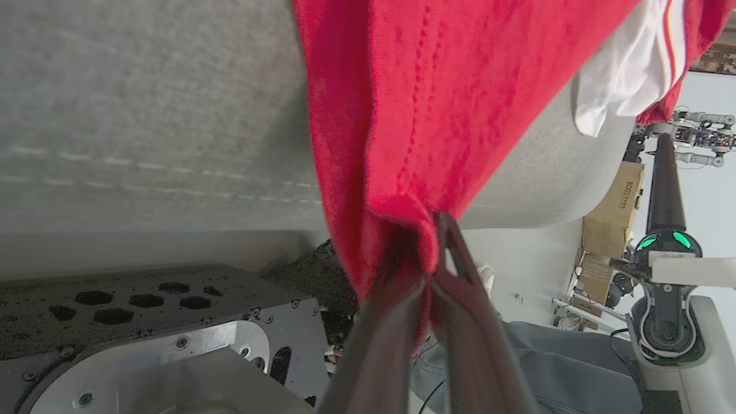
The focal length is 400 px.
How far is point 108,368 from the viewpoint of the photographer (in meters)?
0.228

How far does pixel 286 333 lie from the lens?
1.059ft

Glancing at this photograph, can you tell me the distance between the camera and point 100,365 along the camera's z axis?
0.749ft

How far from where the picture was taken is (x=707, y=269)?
0.840 feet

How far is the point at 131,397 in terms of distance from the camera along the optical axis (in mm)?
238

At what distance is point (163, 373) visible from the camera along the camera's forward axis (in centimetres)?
25.3
